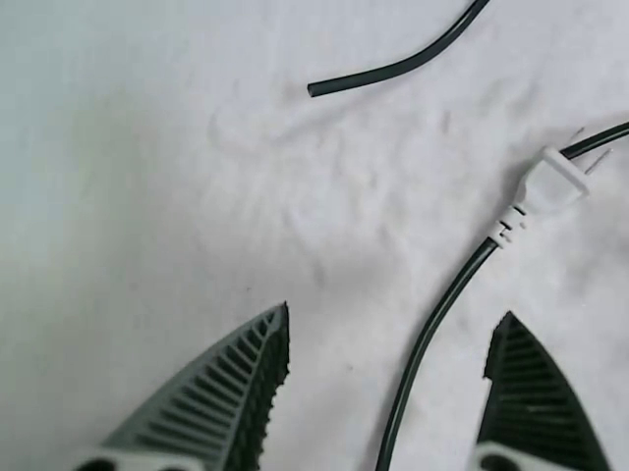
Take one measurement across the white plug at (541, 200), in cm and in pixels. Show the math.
Actual size ≈ 3.7 cm
Endpoints: (502, 248), (572, 163)
Size in pixels = √((572 - 502)² + (248 - 163)²) = 110 px
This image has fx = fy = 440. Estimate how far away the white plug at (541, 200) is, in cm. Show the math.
Depth = focal length · actual size / size in pixels = 440 · 3.7 / 110 = 14.8 cm
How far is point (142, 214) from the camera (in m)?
0.185
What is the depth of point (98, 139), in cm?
19.3
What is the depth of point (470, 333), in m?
0.161
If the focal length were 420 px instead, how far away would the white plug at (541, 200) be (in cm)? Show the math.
Depth = focal length · actual size / size in pixels = 420 · 3.7 / 110 = 14.1 cm
